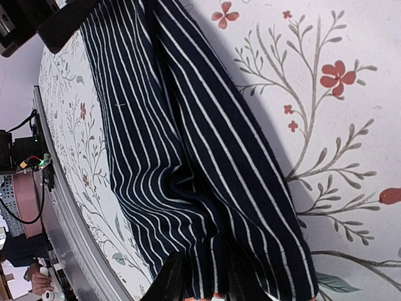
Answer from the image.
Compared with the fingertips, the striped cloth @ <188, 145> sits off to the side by 8 mm left.
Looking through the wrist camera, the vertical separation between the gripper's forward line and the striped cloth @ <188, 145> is 46 mm up.
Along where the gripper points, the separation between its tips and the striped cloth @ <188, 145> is 30 mm.
